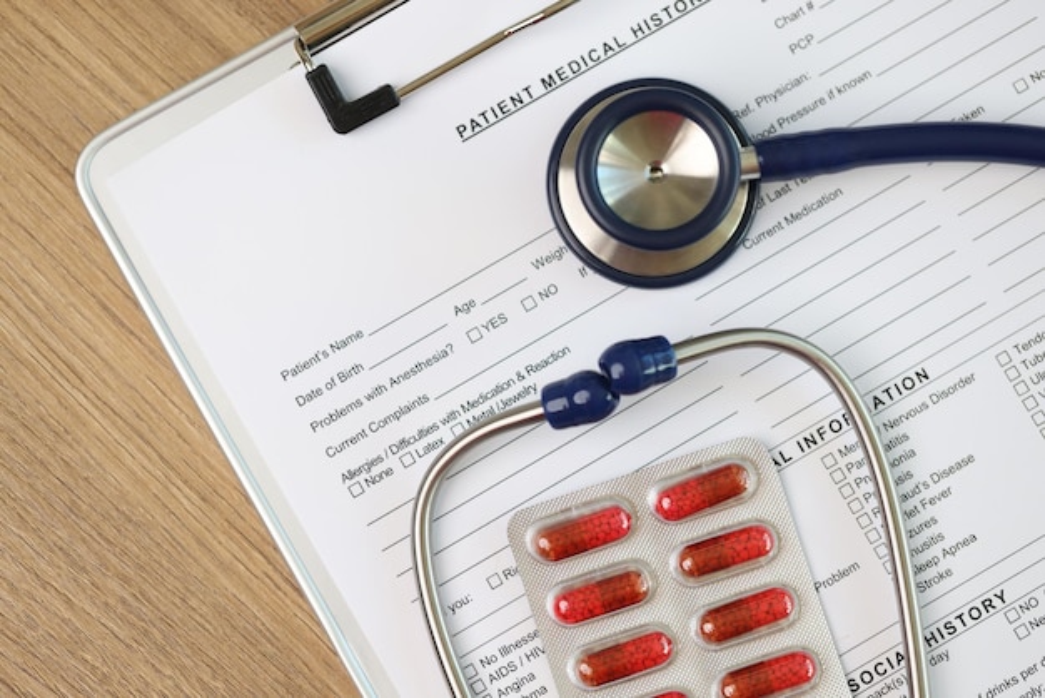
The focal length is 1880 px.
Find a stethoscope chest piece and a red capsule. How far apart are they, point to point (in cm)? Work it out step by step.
Stethoscope chest piece: pixel (651, 182), depth ≈ 39.8 cm
Red capsule: pixel (623, 660), depth ≈ 40.2 cm
Offset in the image plane ≈ 10.2 cm
Depth offset = 40.2 - 39.8 = 0.4 cm
Straight-line distance = √(offset in the image plane² + depth offset²) = √(10.2² + 0.4²) = 10.2 cm
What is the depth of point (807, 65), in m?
0.410
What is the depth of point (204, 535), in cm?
41.1
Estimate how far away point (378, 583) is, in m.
0.404
